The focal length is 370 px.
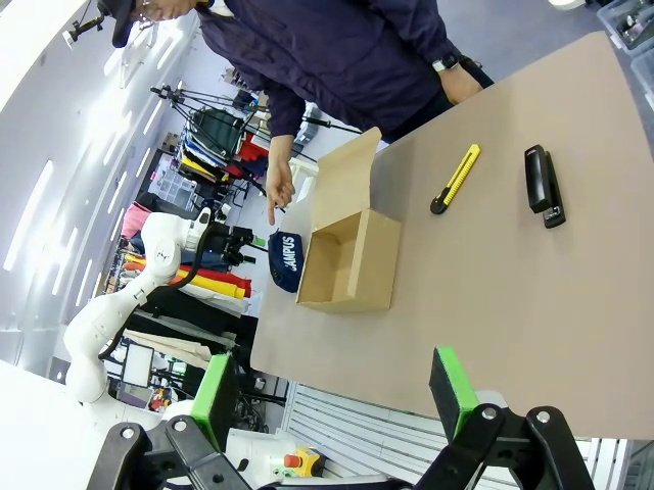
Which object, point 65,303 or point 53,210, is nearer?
point 53,210

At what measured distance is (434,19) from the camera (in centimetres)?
66.1

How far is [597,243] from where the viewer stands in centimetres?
37.4

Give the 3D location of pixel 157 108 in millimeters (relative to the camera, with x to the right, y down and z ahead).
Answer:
(-3044, -2600, 5782)

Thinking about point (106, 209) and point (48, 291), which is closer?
point (48, 291)

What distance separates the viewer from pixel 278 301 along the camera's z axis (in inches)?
46.02

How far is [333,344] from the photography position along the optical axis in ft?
2.70

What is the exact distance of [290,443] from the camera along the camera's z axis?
1040 mm

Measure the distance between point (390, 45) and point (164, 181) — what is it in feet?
20.73

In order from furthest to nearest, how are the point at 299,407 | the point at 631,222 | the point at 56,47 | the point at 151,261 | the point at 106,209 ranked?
the point at 106,209 > the point at 56,47 > the point at 299,407 > the point at 151,261 > the point at 631,222

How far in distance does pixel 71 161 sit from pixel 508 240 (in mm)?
4452

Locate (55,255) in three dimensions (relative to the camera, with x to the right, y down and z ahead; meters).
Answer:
(-3.609, 0.024, 3.968)

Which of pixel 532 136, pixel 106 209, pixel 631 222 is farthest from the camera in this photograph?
pixel 106 209

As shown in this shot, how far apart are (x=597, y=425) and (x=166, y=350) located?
87.80 inches

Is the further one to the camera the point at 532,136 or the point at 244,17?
the point at 244,17

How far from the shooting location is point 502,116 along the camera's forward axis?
0.58 meters

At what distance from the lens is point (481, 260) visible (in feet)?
1.76

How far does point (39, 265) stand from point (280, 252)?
13.027 feet

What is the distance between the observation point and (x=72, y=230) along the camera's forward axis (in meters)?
4.39

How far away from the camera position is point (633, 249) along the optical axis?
327 mm

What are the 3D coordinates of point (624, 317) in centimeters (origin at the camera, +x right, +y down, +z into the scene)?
(33.2, 7.2, 31.5)

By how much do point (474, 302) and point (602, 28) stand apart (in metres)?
1.69

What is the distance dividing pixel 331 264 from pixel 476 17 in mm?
2330
